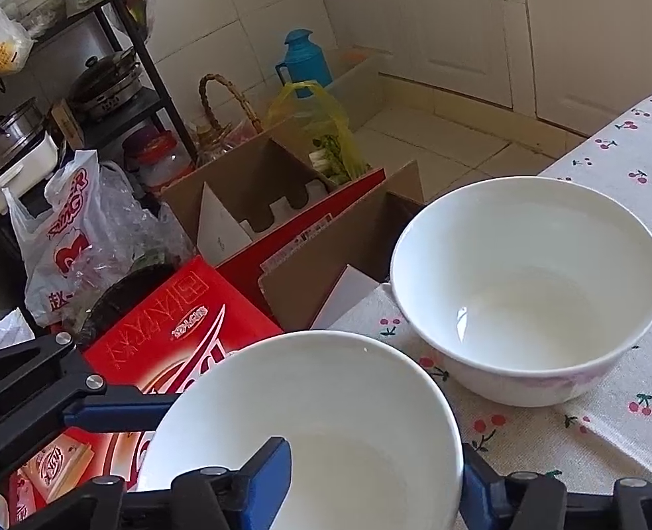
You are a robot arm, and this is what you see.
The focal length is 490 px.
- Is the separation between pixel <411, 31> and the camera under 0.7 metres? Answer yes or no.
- No
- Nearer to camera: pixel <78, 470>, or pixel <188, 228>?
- Pixel <78, 470>
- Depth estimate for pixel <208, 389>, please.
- 0.167 metres
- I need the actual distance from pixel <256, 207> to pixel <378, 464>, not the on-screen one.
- 0.898 metres
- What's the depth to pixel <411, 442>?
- 0.146 metres
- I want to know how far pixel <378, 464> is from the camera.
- 0.154 metres
